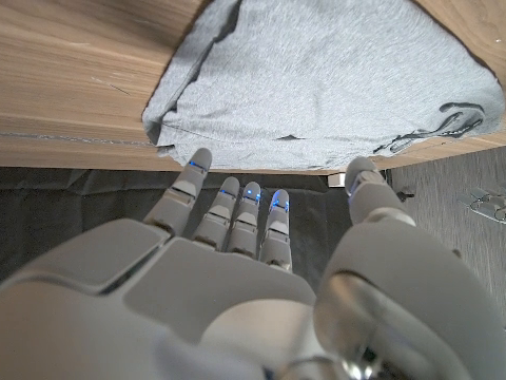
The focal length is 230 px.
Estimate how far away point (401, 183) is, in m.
2.02
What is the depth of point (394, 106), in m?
0.30
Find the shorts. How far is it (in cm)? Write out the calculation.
Position in the image: (319, 84)
Edge pixels: (157, 84), (499, 84)
Size in the image = 499 - 157 = 342 px
True size: about 38.2 cm
Distance from the camera = focal length * true size / size in the image = 230 * 38.2 / 342 = 25.7 cm
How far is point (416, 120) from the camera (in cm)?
36.0
